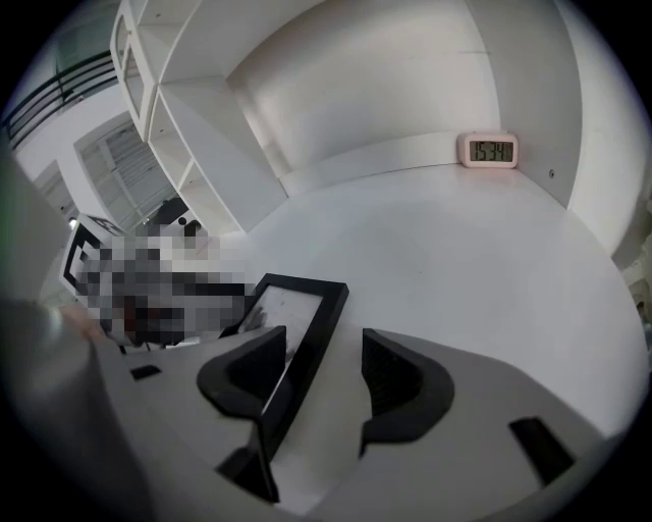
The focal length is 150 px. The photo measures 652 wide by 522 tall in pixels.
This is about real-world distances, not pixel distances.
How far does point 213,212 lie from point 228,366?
2.279 feet

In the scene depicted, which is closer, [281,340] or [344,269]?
[281,340]

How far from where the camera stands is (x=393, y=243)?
16.6cm

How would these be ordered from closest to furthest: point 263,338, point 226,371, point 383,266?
point 226,371 → point 263,338 → point 383,266

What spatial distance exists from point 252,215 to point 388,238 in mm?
404

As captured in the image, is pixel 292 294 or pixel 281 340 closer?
pixel 281 340

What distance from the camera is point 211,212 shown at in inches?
21.05

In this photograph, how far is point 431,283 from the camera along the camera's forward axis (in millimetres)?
114

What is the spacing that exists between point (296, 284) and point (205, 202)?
62.7cm

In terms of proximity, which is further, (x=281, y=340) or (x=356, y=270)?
(x=356, y=270)

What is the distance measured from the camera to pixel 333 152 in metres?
0.44

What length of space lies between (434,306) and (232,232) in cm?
58.6

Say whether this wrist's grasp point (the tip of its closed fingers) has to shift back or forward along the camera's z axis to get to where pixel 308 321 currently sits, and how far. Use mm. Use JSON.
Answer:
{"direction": "forward", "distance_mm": 21}

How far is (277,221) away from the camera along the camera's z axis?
0.38 m

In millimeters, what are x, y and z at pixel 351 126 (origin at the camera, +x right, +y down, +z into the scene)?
(75, -368, 359)

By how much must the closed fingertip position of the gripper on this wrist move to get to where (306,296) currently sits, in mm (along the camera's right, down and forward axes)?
(-12, -15, 36)

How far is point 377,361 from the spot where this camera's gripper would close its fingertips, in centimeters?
5.0

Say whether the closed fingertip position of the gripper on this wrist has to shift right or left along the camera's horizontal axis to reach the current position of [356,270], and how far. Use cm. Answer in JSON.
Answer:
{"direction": "right", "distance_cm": 3.9}

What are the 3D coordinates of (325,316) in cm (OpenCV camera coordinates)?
(0.0, 4.9, 12.1)

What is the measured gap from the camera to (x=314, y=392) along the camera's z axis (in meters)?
0.09

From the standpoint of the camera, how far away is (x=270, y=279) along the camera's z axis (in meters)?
0.18

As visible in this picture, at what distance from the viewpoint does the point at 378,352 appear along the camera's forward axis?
0.07 metres

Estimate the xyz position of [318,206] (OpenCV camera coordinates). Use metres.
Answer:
(-0.017, -0.115, 0.345)

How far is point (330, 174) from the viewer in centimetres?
43.8

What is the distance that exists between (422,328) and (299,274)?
0.465 ft

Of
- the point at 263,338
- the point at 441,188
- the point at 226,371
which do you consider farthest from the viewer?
the point at 441,188

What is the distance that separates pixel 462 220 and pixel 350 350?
0.19 metres
